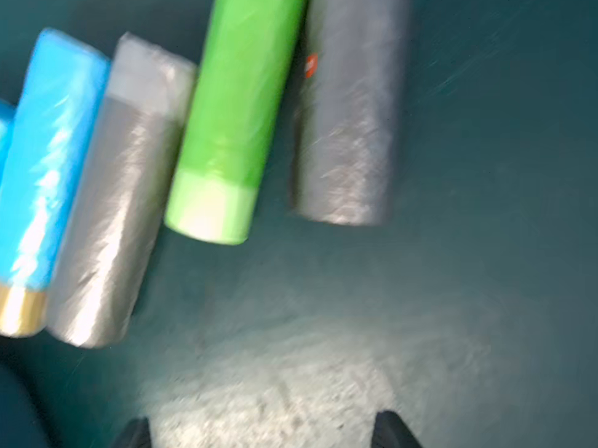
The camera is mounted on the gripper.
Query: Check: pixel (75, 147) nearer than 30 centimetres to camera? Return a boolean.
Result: True
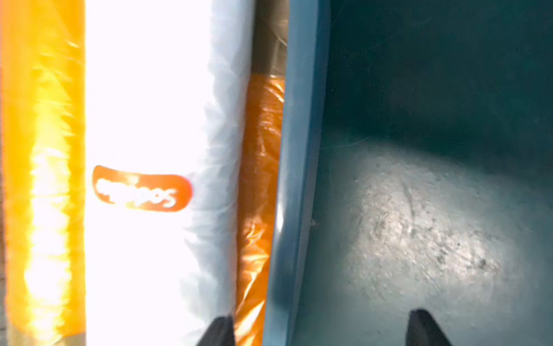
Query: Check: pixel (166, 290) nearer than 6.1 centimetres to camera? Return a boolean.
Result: False
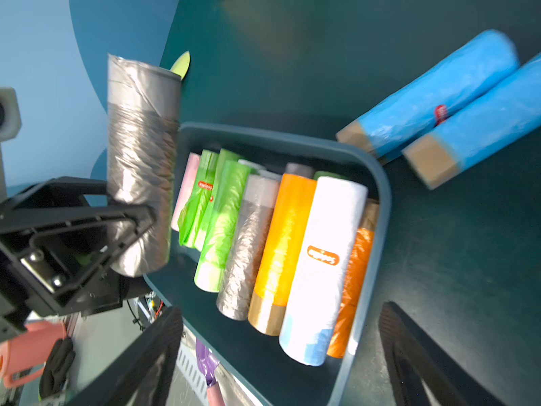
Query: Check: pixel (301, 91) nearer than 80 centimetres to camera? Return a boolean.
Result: True
